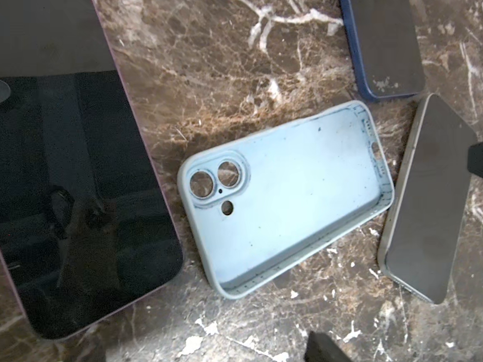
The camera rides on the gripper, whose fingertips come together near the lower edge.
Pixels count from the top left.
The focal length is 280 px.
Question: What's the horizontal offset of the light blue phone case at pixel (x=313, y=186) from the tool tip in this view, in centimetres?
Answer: 7 centimetres right

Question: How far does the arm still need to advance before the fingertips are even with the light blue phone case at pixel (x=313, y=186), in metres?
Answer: Approximately 0.10 metres

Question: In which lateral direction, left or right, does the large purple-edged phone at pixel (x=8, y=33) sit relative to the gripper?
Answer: Left

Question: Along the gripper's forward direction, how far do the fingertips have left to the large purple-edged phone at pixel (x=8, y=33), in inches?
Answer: Approximately 3 inches

